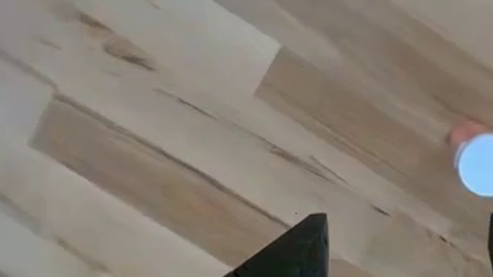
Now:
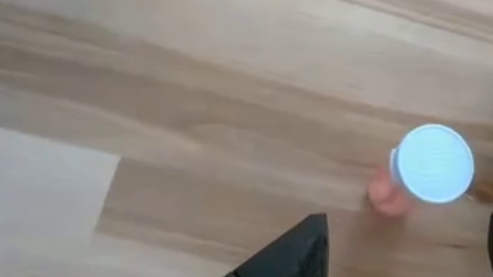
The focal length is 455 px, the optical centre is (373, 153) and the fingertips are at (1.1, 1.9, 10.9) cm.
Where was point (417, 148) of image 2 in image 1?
[478, 153]
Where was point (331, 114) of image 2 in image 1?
[449, 60]
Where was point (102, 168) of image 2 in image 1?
[267, 50]
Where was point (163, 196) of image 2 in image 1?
[303, 85]
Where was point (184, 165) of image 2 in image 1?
[324, 67]
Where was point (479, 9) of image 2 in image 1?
out of view
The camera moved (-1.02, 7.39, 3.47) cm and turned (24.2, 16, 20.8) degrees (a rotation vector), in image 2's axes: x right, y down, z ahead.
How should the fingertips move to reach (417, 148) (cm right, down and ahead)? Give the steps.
Match in image 1: (478, 153)
Lens distortion: small
With the camera's turn undone = (478, 153) rotated by (-24.2, -16, -20.8) degrees = (383, 334)
Disparity in y = 334 − 148 = 186 px
Pixels from centre = 334 − 153 = 181 px
Depth = (focal length × move down − pixels from centre × move ahead) ÷ disparity = (455 × 7.39 − 181 × 3.47) ÷ 186 = (3362.45 − 628.07) ÷ 186 = 2734.38 ÷ 186 = 14.7 cm
Right of the camera = (x − centre x) × depth ÷ focal length = (417 − 373) × 14.7 ÷ 455 = 1.4 cm
Down from the camera = (y − centre y) × depth ÷ focal length = (148 − 153) × 14.7 ÷ 455 = -0.2 cm
From the fingertips = (right, down, depth) − fingertips = (1.4, -0.2, 14.7) − (1.1, 1.9, 10.9) = (0.3, -2.1, 3.8) cm
Between the fingers? no
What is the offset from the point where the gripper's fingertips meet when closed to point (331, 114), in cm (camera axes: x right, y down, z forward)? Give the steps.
Match in image 1: (449, 60)
Lens distortion: small
With the camera's turn undone = (449, 60) rotated by (-24.2, -16, -20.8) degrees = (319, 254)
Disparity in y = 254 − 114 = 140 px
Pixels from centre = 254 − 153 = 101 px
Depth = (focal length × move down − pixels from centre × move ahead) ÷ disparity = (455 × 7.39 − 101 × 3.47) ÷ 140 = (3362.45 − 350.47) ÷ 140 = 3011.98 ÷ 140 = 21.5 cm
Right of the camera = (x − centre x) × depth ÷ focal length = (331 − 373) × 21.5 ÷ 455 = -2.0 cm
Down from the camera = (y − centre y) × depth ÷ focal length = (114 − 153) × 21.5 ÷ 455 = -1.8 cm
From the fingertips = (right, down, depth) − fingertips = (-2.0, -1.8, 21.5) − (1.1, 1.9, 10.9) = (-3.1, -3.7, 10.6) cm
Between the fingers? no
